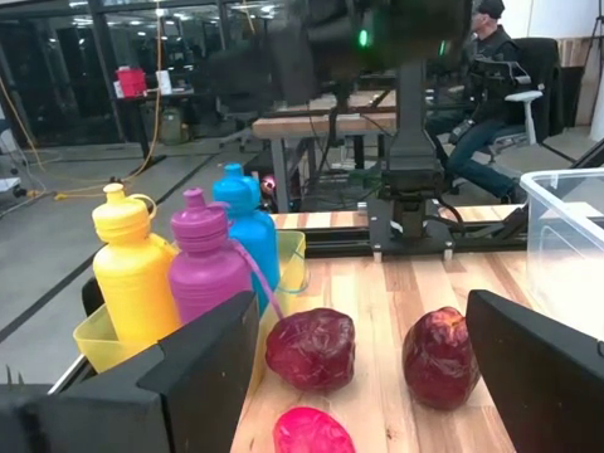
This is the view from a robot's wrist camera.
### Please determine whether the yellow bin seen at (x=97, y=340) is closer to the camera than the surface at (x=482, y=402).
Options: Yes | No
No

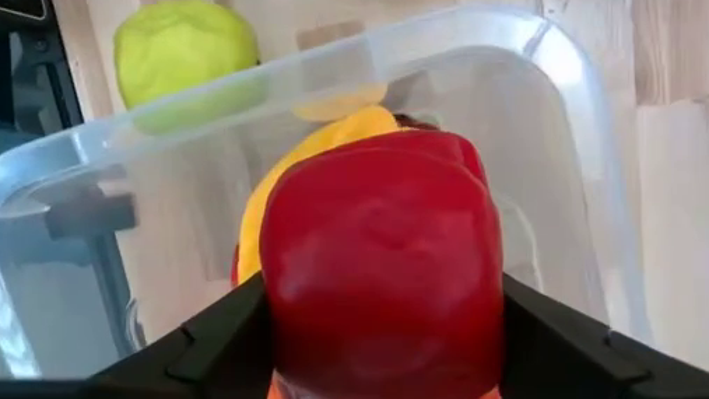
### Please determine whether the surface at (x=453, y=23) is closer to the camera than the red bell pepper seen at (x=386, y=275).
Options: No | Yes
No

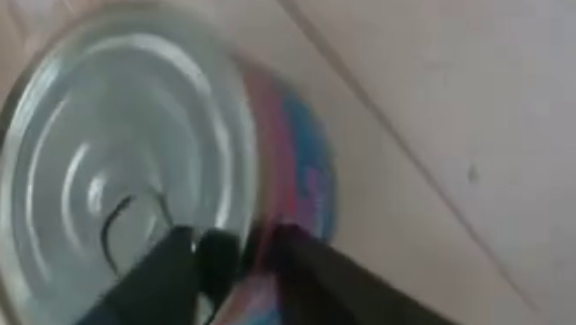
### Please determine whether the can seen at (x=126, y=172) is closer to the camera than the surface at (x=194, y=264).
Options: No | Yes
No

